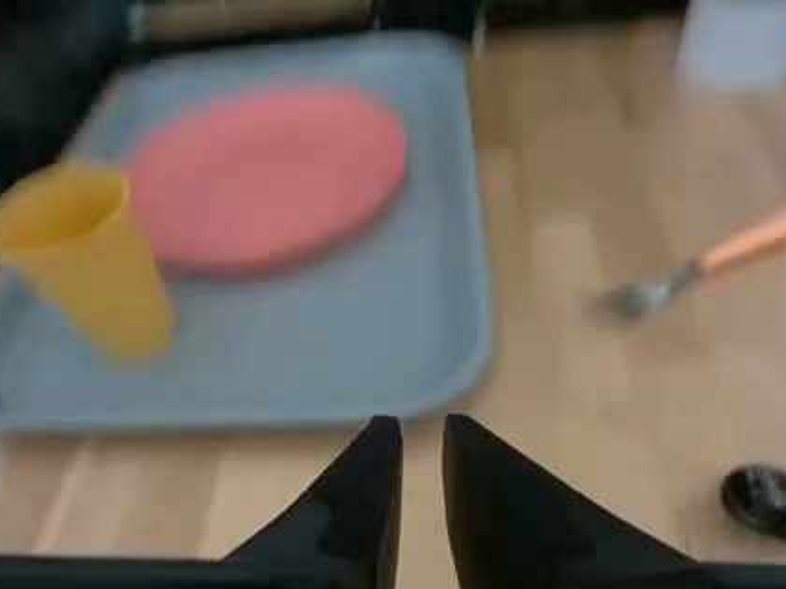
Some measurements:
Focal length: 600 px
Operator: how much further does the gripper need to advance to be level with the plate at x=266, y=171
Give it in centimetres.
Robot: The remaining forward travel before the fingers are even with the plate at x=266, y=171 is 42.5cm.
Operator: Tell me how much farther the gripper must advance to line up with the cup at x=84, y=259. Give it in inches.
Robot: Only counting the approach direction, the cup at x=84, y=259 is forward of the fingertip plane by 8.7in.
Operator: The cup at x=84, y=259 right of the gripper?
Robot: no
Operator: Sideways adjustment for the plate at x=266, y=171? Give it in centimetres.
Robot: The horizontal offset in the image from the tool tip to the plate at x=266, y=171 is 9.3cm left.
